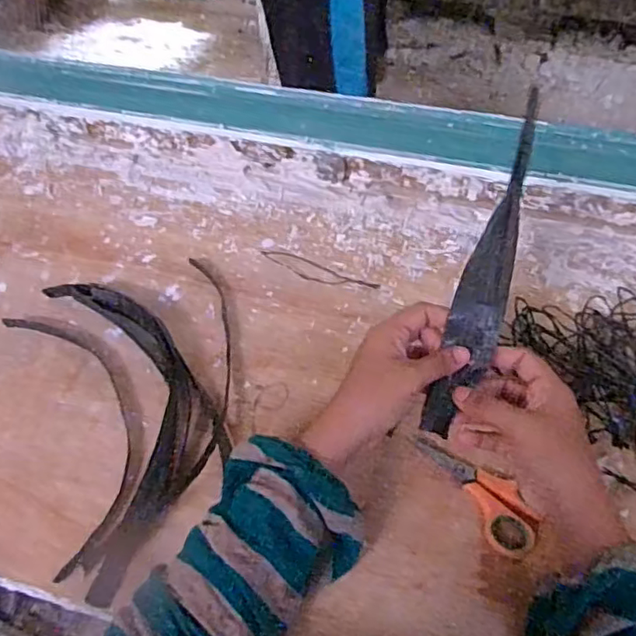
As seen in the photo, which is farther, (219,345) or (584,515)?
(219,345)

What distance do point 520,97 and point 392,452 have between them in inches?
81.96

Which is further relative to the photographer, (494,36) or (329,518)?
(494,36)

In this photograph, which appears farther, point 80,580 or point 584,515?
point 80,580

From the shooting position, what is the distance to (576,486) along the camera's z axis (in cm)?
40.1

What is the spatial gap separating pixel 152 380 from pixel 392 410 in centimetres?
23.0

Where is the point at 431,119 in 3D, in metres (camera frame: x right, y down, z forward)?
(0.126, -0.222, 0.678)

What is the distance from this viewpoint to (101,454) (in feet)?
1.614

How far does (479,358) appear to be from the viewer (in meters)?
0.442

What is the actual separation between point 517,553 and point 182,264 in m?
0.410

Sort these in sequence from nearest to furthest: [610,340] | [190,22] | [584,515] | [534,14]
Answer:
[584,515]
[610,340]
[534,14]
[190,22]

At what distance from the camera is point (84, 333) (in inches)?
22.59

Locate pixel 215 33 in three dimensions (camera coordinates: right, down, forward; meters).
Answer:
(-0.419, -1.169, 2.499)

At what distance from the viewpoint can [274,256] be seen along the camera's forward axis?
0.628m

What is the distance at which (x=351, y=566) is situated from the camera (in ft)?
1.394

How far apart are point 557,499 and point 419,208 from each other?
0.359 m

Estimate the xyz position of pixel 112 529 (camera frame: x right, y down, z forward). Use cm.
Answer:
(-15.5, 15.9, 45.5)

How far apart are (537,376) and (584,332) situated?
140mm

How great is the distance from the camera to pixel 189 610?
0.366m

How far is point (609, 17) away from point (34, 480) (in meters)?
2.387

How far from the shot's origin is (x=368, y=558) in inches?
17.52

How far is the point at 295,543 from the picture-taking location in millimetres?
397

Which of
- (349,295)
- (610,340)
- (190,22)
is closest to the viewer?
(610,340)
